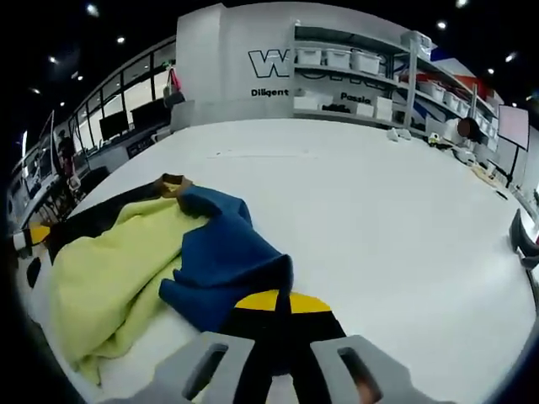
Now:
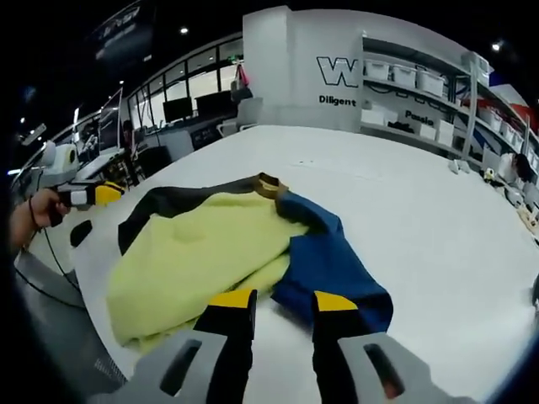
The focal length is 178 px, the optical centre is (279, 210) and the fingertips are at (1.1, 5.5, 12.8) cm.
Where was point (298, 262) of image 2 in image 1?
[189, 257]
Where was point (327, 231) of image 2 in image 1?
[222, 217]
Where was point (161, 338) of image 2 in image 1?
[95, 360]
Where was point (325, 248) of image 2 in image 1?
[220, 236]
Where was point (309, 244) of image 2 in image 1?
[202, 236]
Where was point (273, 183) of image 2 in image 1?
[176, 182]
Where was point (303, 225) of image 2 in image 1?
[205, 217]
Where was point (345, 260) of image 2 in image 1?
[242, 242]
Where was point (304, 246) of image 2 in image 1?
[197, 239]
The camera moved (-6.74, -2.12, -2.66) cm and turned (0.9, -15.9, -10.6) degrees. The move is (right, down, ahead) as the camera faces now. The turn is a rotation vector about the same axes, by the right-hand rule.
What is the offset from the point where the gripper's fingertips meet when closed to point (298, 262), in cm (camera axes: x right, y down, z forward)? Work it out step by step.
Same point in image 1: (189, 257)
Lens distortion: too large to triangulate
Depth ≈ 19.1 cm
Right of the camera = (x - centre x) * depth / focal length = (298 - 279) * 19.1 / 178 = 2.0 cm
Down from the camera = (y - centre y) * depth / focal length = (262 - 210) * 19.1 / 178 = 5.6 cm
From the fingertips = (right, down, depth) - fingertips = (2.0, 5.6, 19.1) - (1.1, 5.5, 12.8) = (0.9, 0.1, 6.3) cm
Would the fingertips close on that exact spot? no
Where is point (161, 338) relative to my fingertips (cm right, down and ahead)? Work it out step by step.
Same point in image 1: (95, 360)
Lens distortion: too large to triangulate
Depth ≈ 12.3 cm
Right of the camera ≈ -12.9 cm
Down from the camera ≈ 14.0 cm
From the fingertips = (right, down, depth) - fingertips = (-12.9, 14.0, 12.3) - (1.1, 5.5, 12.8) = (-14.0, 8.5, -0.5) cm
Would the fingertips close on that exact spot? no
